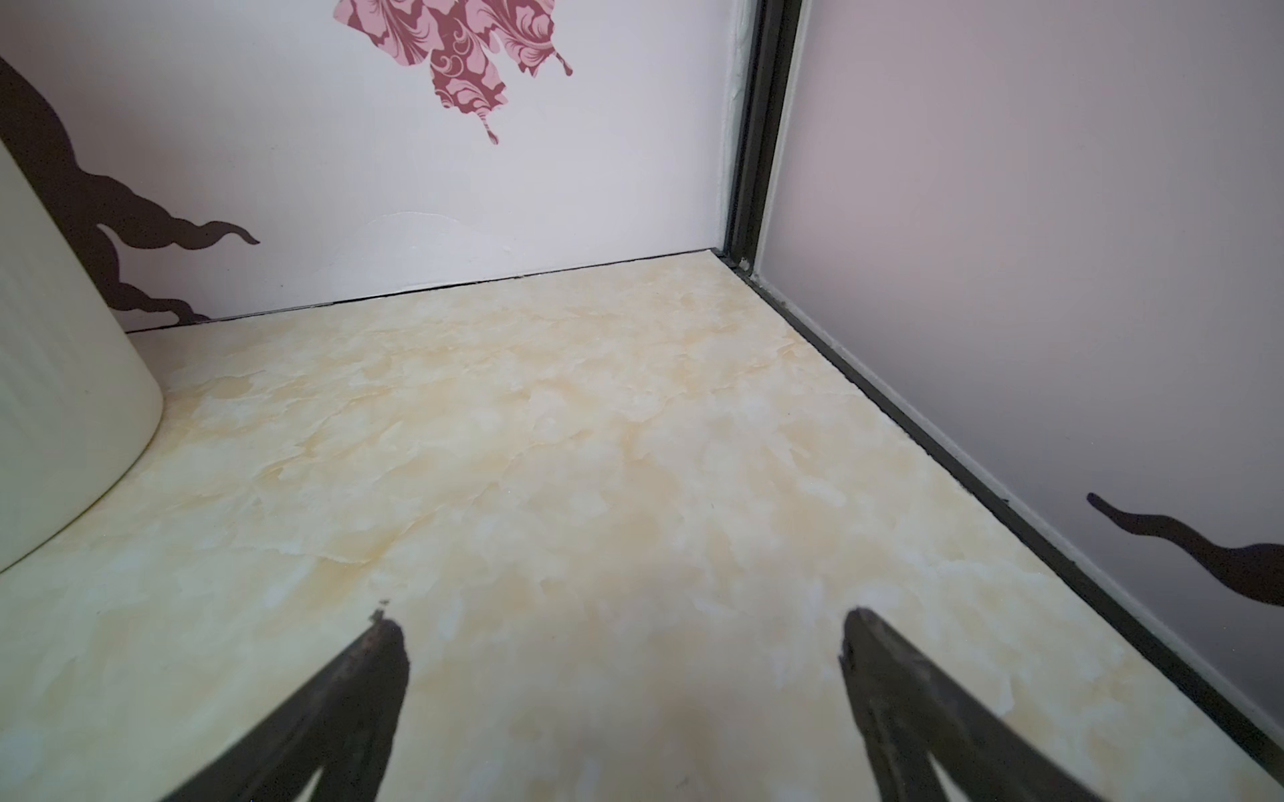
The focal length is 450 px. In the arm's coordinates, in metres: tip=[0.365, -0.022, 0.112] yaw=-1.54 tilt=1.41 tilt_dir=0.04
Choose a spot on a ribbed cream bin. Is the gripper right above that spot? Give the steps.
Ribbed cream bin: at (109, 419)
Where the gripper would land: (626, 796)
Offset right in the image ≈ -0.289 m
Offset up in the image ≈ 0.149 m
Image right, in the arm's axes = (cos(yaw), sin(yaw)) = (cos(-1.54), sin(-1.54)) = (0.031, -1.000)
Image up, in the arm's axes = (-sin(yaw), cos(yaw)) = (1.000, 0.031)
Move = offset right * image right + offset up * image up = -0.289 * (0.031, -1.000) + 0.149 * (1.000, 0.031) = (0.140, 0.294) m
Target = tip + move = (0.365, -0.022) + (0.140, 0.294) = (0.505, 0.272) m
Distance to move = sqrt(0.140^2 + 0.294^2) = 0.326 m
Lined up (within 0.02 m)? 0.326 >= 0.02, so no
